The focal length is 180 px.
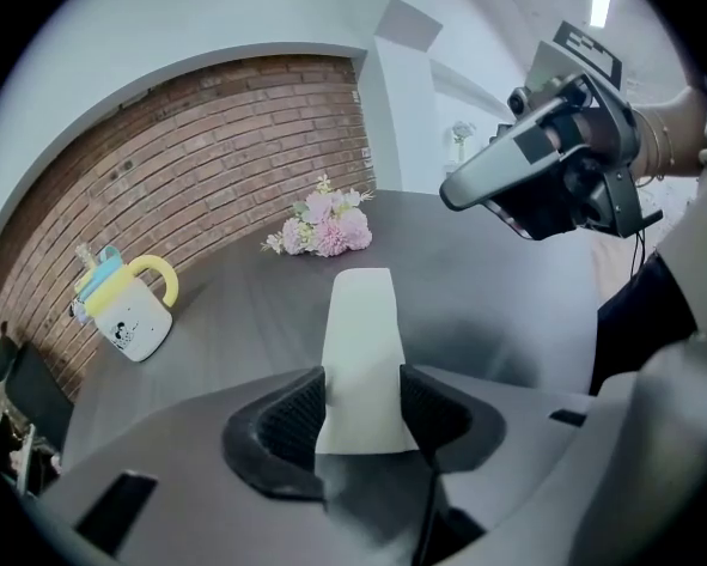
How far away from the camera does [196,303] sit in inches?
11.41

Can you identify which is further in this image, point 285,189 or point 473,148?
point 473,148

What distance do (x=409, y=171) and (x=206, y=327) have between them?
1011 millimetres

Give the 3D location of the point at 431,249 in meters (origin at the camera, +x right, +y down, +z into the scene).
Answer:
(0.115, -0.050, 0.252)

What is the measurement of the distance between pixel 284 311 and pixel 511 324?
0.809 feet

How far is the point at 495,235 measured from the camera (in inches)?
9.67

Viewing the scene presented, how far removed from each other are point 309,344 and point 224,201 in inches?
28.40

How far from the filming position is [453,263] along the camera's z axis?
216 mm

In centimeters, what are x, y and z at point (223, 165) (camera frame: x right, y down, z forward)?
(-49.5, -43.9, 52.5)

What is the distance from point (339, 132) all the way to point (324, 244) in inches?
31.50

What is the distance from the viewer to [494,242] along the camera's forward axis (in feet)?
0.762

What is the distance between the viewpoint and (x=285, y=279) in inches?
10.90

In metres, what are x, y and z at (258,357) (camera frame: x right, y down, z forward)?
(-0.099, 0.077, 0.170)

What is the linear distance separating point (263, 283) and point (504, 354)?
0.325 metres

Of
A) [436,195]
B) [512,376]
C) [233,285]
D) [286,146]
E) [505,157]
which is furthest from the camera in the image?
[286,146]

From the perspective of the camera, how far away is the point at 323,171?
0.766m

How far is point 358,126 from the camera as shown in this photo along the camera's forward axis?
75.2 cm

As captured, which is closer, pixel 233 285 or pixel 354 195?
pixel 354 195

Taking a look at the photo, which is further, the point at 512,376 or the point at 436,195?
the point at 436,195

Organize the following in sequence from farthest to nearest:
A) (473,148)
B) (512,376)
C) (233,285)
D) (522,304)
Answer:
(473,148) > (233,285) > (522,304) > (512,376)

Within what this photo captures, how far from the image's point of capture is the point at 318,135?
2.218 feet

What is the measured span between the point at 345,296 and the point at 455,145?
5.743ft

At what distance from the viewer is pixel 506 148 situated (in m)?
0.069
